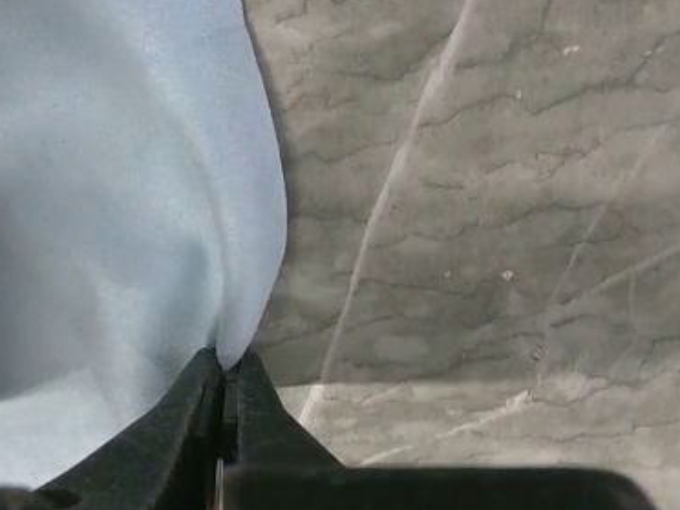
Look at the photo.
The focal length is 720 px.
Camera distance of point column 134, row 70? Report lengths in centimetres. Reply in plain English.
In this image, the depth of point column 134, row 70 is roughly 11.8cm.

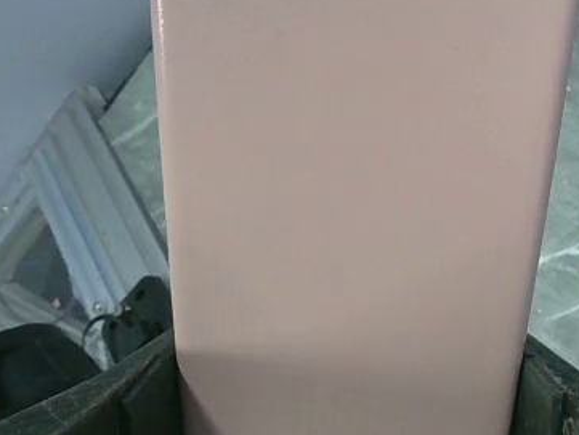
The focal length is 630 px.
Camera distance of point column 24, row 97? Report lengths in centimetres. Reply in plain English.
In this image, the depth of point column 24, row 97 is roughly 56.8cm.

